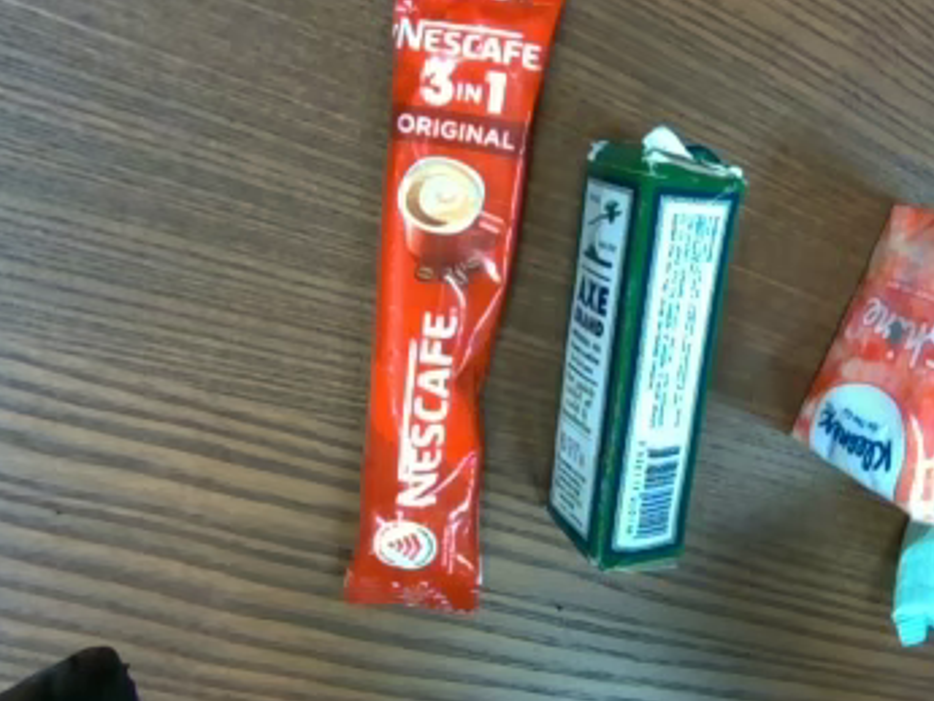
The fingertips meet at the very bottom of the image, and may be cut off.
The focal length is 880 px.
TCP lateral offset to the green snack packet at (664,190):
Right 0.018 m
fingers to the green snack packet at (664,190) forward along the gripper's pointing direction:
0.109 m
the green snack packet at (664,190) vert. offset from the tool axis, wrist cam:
Up 0.028 m
